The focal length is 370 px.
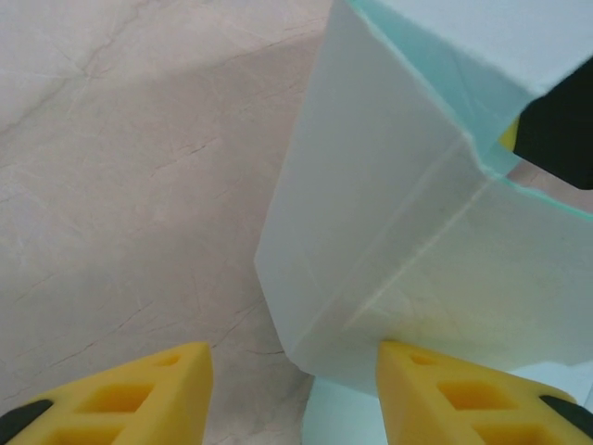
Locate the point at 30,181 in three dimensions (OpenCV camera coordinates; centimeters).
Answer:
(-12.0, -1.9, 16.5)

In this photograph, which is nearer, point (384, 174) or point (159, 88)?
point (384, 174)

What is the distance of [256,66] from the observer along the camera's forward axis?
8.38 inches

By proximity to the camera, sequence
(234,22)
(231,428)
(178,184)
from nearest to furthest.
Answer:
(231,428) < (178,184) < (234,22)

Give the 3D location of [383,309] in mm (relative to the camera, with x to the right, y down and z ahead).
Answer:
(21, 19, 81)

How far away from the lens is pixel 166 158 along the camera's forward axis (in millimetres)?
182

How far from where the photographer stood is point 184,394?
7.2 cm

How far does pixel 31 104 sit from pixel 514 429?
223 millimetres

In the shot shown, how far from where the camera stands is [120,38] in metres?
0.20

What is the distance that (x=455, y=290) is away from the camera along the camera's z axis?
0.241ft

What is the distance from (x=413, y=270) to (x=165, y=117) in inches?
6.40

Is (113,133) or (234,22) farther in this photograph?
(234,22)

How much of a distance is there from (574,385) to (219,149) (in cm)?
20.6

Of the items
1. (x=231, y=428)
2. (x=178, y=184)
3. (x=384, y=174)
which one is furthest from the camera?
(x=178, y=184)

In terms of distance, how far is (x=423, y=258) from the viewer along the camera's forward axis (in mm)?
68

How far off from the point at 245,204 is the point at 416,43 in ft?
0.43

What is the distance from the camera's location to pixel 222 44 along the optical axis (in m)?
0.21

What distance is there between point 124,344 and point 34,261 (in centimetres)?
5.3

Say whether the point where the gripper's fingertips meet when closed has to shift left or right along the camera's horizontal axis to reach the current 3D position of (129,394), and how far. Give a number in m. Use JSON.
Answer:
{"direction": "left", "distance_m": 0.033}

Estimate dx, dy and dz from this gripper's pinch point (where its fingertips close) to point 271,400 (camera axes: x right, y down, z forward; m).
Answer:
(-0.009, 0.040, 0.062)

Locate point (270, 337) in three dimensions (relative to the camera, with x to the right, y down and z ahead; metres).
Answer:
(-0.010, 0.051, 0.164)

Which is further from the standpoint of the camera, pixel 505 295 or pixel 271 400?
pixel 271 400

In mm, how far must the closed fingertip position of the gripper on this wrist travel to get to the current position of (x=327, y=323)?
13

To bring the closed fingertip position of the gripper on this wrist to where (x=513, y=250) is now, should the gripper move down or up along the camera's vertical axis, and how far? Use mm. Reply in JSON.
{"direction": "up", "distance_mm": 30}

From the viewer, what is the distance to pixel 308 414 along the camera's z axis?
15.6 centimetres

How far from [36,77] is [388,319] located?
0.20 m

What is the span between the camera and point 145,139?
0.602 feet
